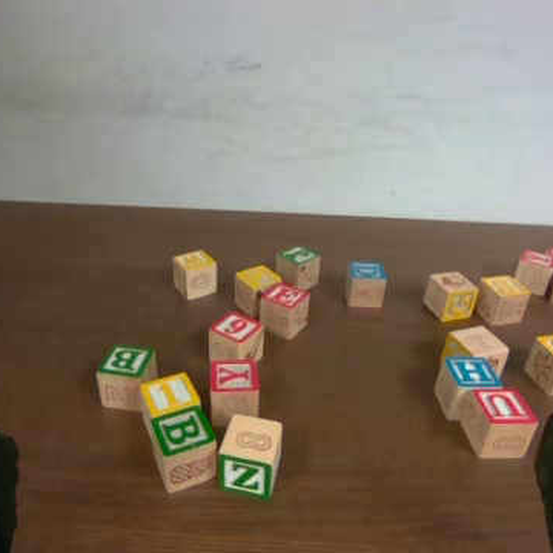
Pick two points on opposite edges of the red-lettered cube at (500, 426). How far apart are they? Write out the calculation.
Real size ≈ 4.0 cm
Edge pixels: (500, 390), (500, 456)
Apparent size = 456 − 390 = 66 px
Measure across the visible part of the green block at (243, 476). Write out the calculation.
Real size ≈ 3.0 cm
Edge pixels: (218, 471), (272, 483)
Apparent size = √((272 − 218)² + (483 − 471)²) = 55 px
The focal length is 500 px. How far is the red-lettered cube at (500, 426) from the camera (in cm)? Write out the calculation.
Depth = focal length × real size ÷ apparent size = 500 × 4.0 ÷ 66 = 30.3 cm
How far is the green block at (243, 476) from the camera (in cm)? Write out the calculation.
Depth = focal length × real size ÷ apparent size = 500 × 3.0 ÷ 55 = 27.3 cm
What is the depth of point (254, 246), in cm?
54.5
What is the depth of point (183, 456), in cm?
26.9
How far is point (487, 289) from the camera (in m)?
0.431
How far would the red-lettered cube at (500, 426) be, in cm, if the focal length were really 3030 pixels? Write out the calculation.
Depth = focal length × real size ÷ apparent size = 3030 × 4.0 ÷ 66 = 183.6 cm
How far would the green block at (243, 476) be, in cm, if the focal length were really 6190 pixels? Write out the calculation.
Depth = focal length × real size ÷ apparent size = 6190 × 3.0 ÷ 55 = 337.6 cm
